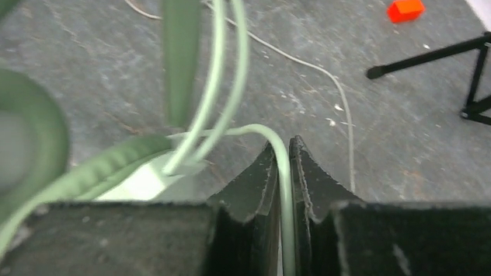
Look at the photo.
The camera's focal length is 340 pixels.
**Want the ear cushion near (1, 91) closer to the image centre? Push it from which side, right or left?
A) left B) right**
A

**Of two statements, 'the ear cushion near (1, 91) is left of the centre' and 'the ear cushion near (1, 91) is right of the centre', which is false, the first or the second?
A) the second B) the first**
A

